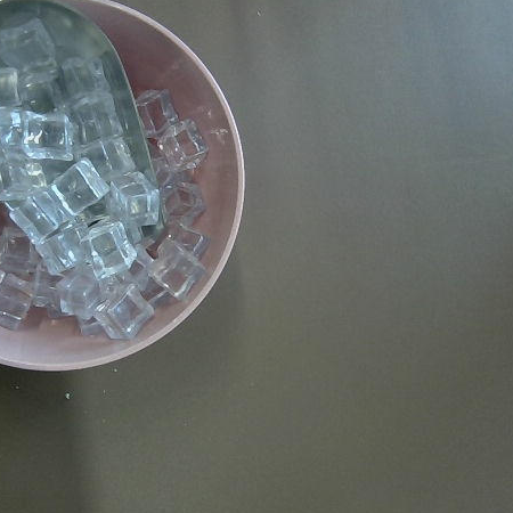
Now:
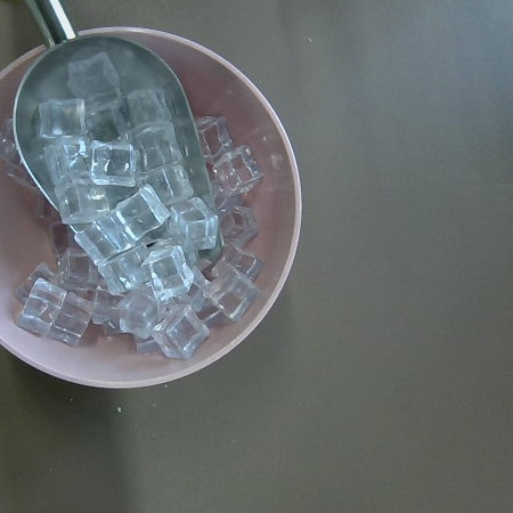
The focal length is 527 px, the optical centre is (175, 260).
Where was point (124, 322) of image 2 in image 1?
[66, 303]
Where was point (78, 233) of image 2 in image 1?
[13, 210]
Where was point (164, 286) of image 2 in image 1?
[105, 265]
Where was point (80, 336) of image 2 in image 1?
[20, 319]
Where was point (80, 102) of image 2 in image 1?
[13, 71]
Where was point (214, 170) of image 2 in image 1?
[160, 145]
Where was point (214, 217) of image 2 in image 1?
[156, 191]
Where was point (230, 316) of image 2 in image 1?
[176, 295]
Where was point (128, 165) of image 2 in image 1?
[63, 138]
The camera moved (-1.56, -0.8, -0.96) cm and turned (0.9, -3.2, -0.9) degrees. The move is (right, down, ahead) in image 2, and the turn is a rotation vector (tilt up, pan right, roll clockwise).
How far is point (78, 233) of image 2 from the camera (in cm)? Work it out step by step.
Match in image 1: (13, 210)
Lens distortion: small
With the camera's turn undone = (13, 210) rotated by (-0.9, 3.2, 0.9) degrees = (46, 217)
Shift in x = 46 - 78 = -32 px
Pixels from centre = 46 - 175 = -129 px
Depth = (focal length · move right - pixels from centre · move ahead) / shift = (527 · (-1.56) - (-129) · (-0.96)) / (-32) = (-822.12 - 123.84) / (-32) = -945.96 / (-32) = 29.6 cm
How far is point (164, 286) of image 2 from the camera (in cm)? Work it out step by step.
Match in image 1: (105, 265)
Lens distortion: small
With the camera's turn undone = (105, 265) rotated by (-0.9, 3.2, 0.9) degrees = (135, 272)
Shift in x = 135 - 164 = -29 px
Pixels from centre = 135 - 175 = -40 px
Depth = (focal length · move right - pixels from centre · move ahead) / shift = (527 · (-1.56) - (-40) · (-0.96)) / (-29) = (-822.12 - 38.4) / (-29) = -860.52 / (-29) = 29.7 cm
